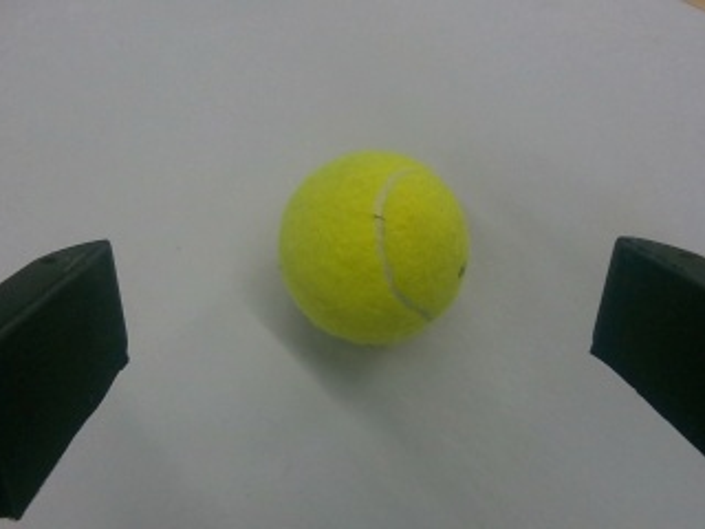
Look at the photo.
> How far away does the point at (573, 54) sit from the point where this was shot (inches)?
Close to 10.5 inches.
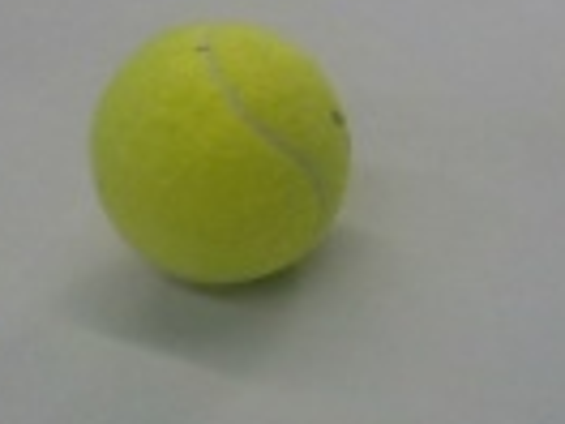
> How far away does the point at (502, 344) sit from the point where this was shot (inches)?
Close to 8.5 inches.
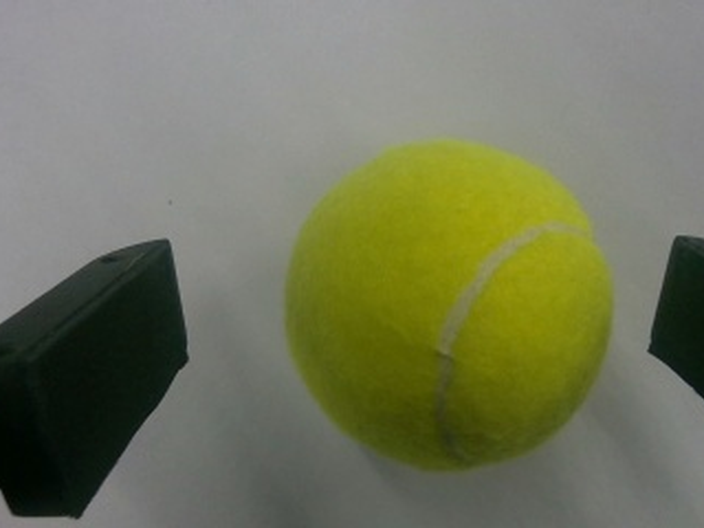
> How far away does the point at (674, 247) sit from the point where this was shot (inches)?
Close to 3.1 inches.
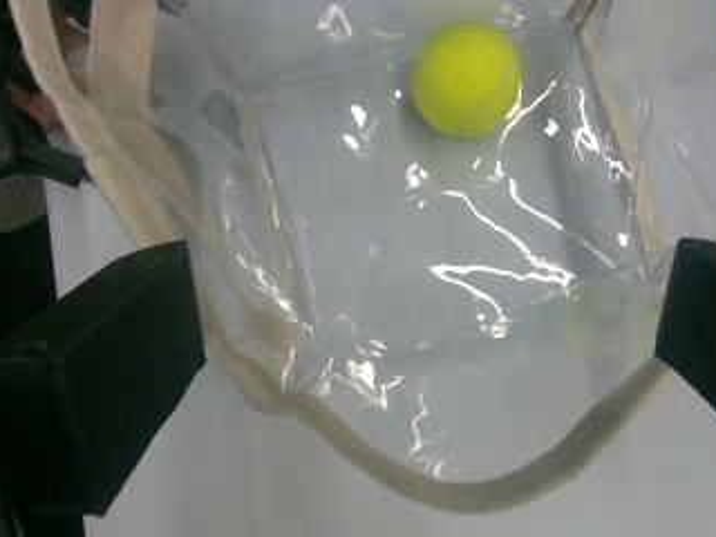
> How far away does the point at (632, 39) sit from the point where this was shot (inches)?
Close to 13.0 inches.
